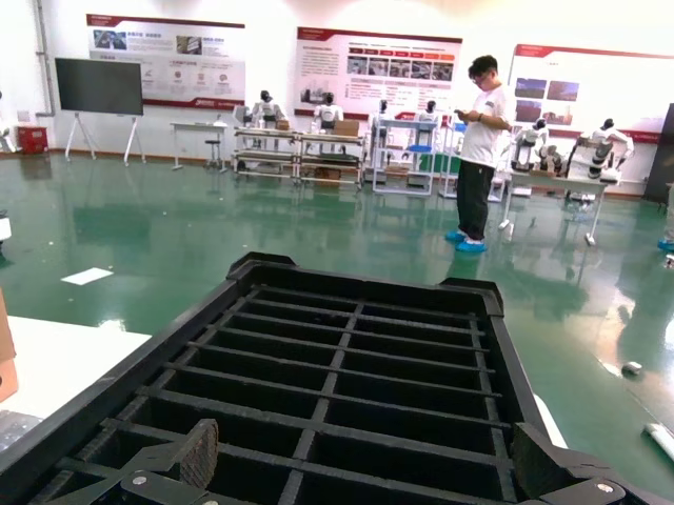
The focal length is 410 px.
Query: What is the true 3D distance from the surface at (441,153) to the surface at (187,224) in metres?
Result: ~4.14 m
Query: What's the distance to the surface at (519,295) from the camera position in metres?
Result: ~3.00 m
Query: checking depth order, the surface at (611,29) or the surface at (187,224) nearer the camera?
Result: the surface at (187,224)
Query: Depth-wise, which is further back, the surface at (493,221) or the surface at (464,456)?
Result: the surface at (493,221)
